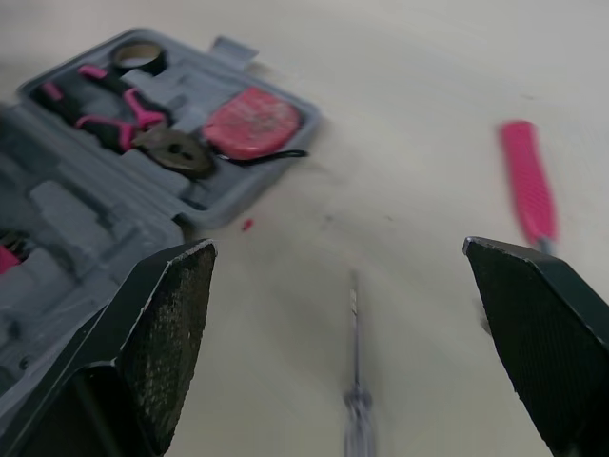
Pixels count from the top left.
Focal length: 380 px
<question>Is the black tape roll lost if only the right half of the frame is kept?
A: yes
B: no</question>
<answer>A</answer>
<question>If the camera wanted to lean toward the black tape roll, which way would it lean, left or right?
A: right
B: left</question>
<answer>B</answer>
